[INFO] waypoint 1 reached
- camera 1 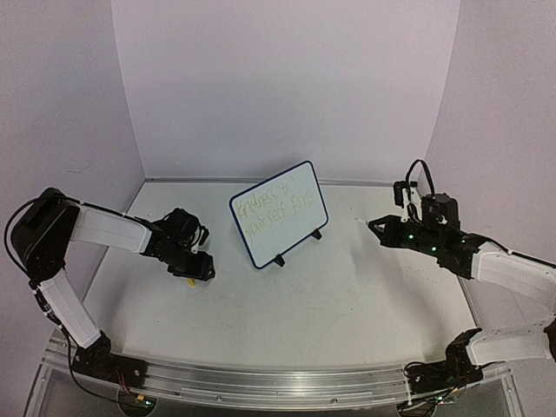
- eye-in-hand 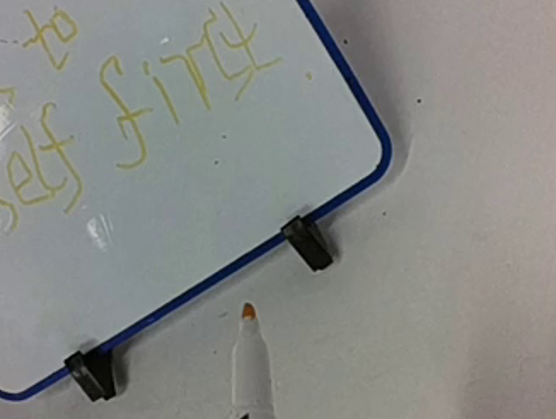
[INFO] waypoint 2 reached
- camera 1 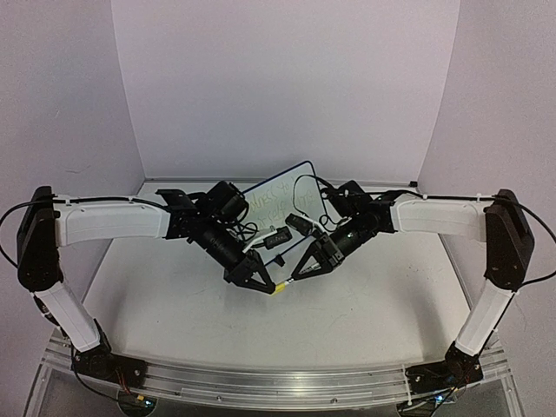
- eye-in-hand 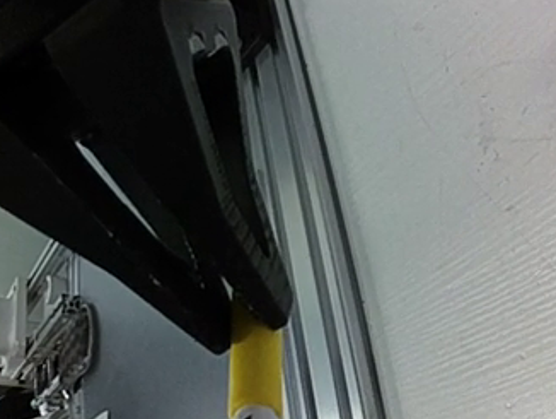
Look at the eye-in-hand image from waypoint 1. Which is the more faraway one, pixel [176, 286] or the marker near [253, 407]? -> Pixel [176, 286]
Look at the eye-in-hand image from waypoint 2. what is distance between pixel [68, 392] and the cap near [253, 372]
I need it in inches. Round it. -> 29in
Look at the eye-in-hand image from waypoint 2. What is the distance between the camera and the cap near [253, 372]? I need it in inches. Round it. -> 5in
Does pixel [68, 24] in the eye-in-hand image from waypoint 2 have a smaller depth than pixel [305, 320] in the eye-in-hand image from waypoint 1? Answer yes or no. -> Yes
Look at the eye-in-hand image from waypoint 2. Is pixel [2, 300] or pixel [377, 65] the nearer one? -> Pixel [377, 65]
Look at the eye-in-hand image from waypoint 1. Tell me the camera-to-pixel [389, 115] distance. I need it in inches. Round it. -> 15in
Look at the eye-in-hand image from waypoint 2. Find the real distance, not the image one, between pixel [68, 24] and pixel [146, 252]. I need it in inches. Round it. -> 2in
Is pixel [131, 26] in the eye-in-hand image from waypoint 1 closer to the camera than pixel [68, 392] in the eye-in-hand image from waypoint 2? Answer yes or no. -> Yes
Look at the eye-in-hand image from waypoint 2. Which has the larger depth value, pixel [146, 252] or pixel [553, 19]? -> Pixel [553, 19]
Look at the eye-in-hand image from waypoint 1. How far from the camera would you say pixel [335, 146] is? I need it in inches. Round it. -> 13in
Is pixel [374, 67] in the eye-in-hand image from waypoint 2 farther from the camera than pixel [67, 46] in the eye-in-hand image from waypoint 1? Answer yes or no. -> Yes
